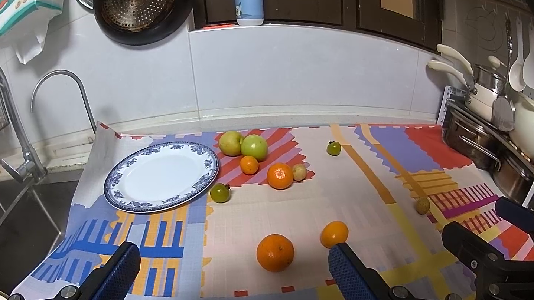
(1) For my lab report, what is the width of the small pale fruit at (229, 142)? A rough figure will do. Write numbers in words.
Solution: four centimetres
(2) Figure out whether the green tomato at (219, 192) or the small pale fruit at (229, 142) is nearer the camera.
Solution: the green tomato
